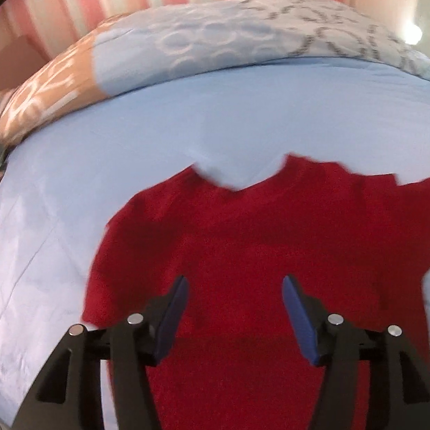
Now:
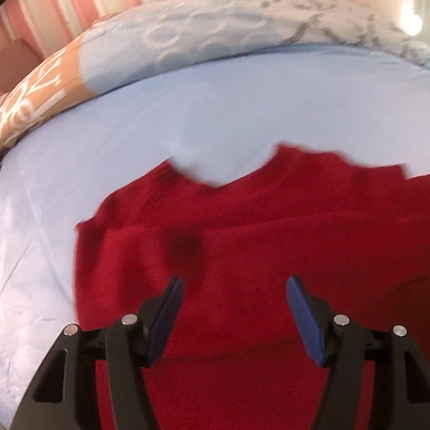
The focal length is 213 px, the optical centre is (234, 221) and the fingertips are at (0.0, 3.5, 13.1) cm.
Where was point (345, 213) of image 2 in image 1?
[345, 217]
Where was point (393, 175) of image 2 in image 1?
[387, 182]
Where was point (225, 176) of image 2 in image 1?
[243, 181]
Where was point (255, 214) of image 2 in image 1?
[268, 217]
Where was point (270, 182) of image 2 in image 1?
[281, 188]
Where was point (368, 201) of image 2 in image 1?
[366, 206]
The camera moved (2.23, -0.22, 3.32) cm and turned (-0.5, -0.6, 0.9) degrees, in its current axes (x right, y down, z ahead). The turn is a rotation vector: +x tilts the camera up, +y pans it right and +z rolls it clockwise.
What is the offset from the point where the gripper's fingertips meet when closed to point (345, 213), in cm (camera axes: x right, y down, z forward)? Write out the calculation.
In image 1: (345, 217)
Lens distortion: too large to triangulate
Depth by eye ≈ 19.4 cm
Right of the camera ≈ 11.2 cm
Down from the camera ≈ -0.8 cm
Offset = (right, down, depth) − fingertips = (11.2, -0.8, 19.4) − (0.0, 3.5, 13.1) = (11.2, -4.3, 6.3) cm
Between the fingers? no
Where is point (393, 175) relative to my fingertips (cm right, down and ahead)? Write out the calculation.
In image 1: (387, 182)
Lens distortion: too large to triangulate
Depth by eye ≈ 19.7 cm
Right of the camera ≈ 18.9 cm
Down from the camera ≈ -5.6 cm
Offset = (right, down, depth) − fingertips = (18.9, -5.6, 19.7) − (0.0, 3.5, 13.1) = (18.9, -9.1, 6.6) cm
Between the fingers? no
